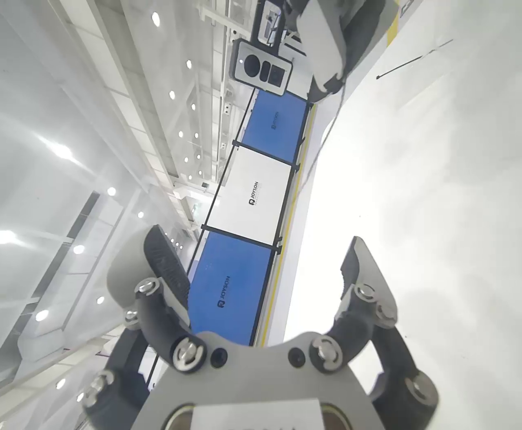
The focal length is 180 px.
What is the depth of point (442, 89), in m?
0.246
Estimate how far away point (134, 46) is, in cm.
309.5
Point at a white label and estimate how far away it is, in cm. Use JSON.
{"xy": [290, 414], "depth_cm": 4.6}
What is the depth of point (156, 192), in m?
5.240
